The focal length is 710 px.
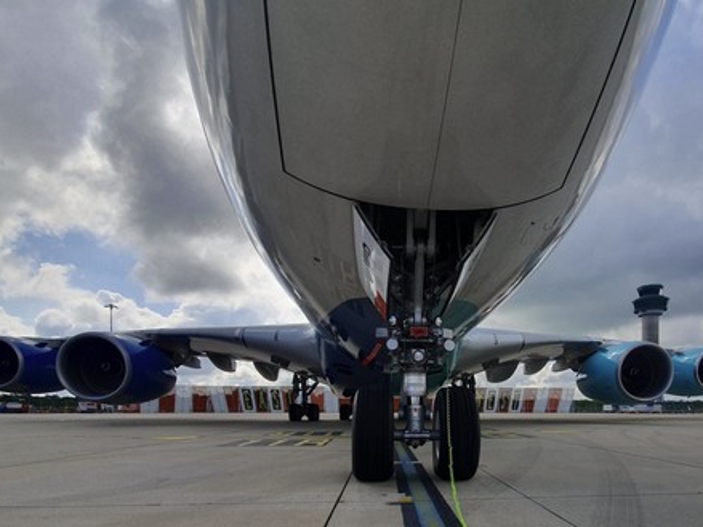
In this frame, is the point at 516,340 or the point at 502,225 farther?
the point at 516,340

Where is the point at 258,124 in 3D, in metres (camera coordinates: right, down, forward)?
(-0.46, -0.70, 3.66)

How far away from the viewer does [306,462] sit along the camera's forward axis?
293 inches

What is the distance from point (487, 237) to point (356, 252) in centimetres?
87

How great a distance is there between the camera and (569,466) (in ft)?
21.7

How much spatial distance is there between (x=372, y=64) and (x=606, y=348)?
47.2 ft

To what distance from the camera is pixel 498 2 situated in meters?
2.65

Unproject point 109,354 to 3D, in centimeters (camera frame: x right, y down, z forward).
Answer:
(-508, 193, 1568)

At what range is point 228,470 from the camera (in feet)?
22.6

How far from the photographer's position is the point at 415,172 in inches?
149

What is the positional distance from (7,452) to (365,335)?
217 inches

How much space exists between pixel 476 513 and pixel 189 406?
4602 centimetres

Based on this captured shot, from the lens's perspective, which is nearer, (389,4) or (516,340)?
(389,4)

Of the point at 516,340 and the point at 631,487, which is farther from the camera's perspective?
the point at 516,340

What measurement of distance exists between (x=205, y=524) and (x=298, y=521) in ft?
1.66

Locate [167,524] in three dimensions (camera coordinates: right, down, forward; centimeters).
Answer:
(-101, 144, 406)

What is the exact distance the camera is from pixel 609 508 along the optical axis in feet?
13.8

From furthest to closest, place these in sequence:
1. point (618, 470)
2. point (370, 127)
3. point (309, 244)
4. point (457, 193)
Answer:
1. point (618, 470)
2. point (309, 244)
3. point (457, 193)
4. point (370, 127)

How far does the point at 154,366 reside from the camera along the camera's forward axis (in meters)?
15.5

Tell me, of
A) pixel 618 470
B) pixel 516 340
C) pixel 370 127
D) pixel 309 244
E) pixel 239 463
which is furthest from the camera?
pixel 516 340

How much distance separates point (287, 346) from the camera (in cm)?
1570

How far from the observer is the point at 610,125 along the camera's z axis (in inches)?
145

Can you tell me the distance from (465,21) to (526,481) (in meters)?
3.93
